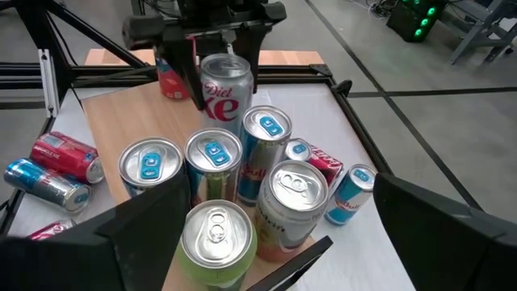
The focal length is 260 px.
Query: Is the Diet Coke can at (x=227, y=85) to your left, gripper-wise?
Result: yes
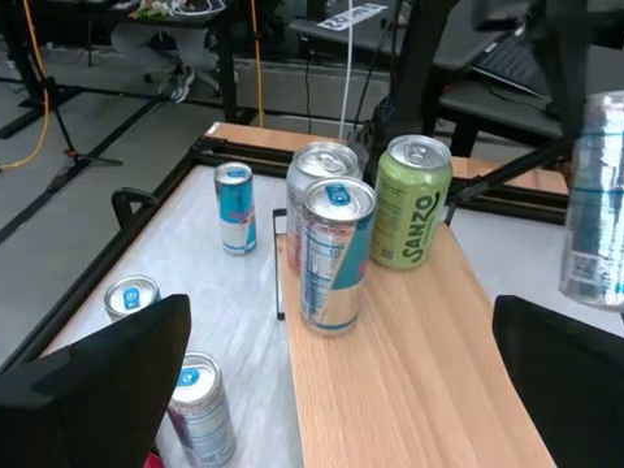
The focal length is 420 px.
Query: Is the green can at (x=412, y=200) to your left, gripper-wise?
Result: no
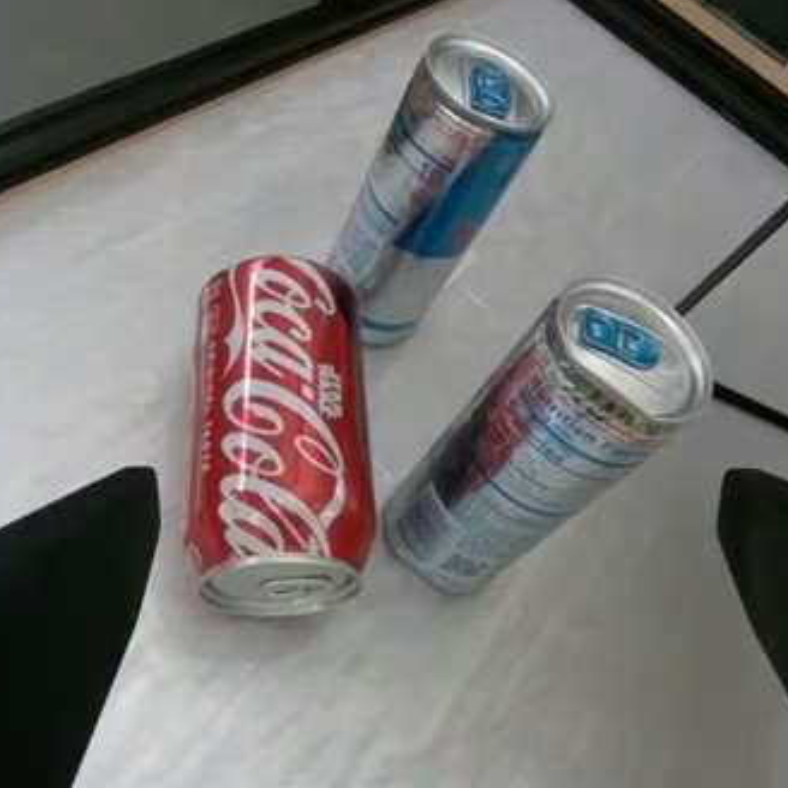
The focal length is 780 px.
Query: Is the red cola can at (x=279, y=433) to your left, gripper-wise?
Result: yes
